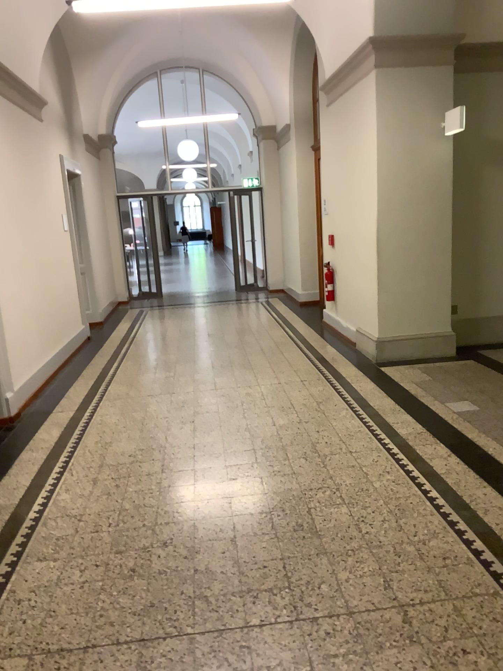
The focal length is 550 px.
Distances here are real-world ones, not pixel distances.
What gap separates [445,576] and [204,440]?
6.48 feet

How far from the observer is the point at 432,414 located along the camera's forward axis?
13.5ft

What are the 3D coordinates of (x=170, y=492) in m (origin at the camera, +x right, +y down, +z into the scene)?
(-0.47, 0.91, 3.17)

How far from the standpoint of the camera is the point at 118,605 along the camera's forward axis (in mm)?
2260

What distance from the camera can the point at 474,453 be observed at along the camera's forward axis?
3420 millimetres

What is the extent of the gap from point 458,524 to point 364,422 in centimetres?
143

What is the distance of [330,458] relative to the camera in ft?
11.4

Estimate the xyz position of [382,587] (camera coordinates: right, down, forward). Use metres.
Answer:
(0.53, 1.04, 2.27)

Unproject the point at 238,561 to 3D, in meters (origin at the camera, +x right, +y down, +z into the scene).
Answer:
(-0.06, 1.03, 2.51)

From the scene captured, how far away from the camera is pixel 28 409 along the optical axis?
4949 mm

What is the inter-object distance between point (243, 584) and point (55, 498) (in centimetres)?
140

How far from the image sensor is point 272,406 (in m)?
4.49

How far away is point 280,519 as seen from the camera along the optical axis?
111 inches

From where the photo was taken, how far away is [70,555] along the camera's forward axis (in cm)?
262

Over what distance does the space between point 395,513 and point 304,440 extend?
1.08 meters

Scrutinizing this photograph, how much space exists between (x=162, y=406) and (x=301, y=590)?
2591 millimetres

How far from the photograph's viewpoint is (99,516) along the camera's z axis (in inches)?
116
